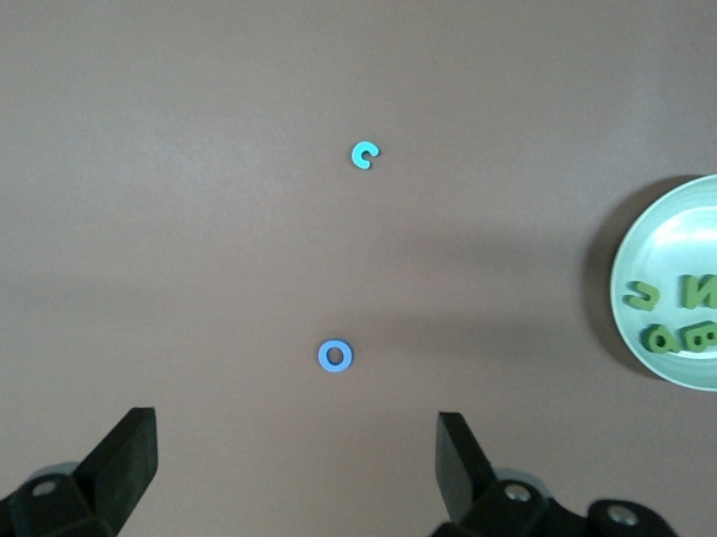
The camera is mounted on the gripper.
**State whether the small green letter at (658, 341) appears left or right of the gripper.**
right

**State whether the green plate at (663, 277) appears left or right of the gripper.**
right

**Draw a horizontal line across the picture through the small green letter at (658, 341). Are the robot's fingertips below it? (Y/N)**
Y

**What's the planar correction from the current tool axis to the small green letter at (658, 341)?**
right by 33 cm and down by 4 cm

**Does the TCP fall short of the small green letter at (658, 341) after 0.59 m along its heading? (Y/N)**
N

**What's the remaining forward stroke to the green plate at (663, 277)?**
roughly 28 cm

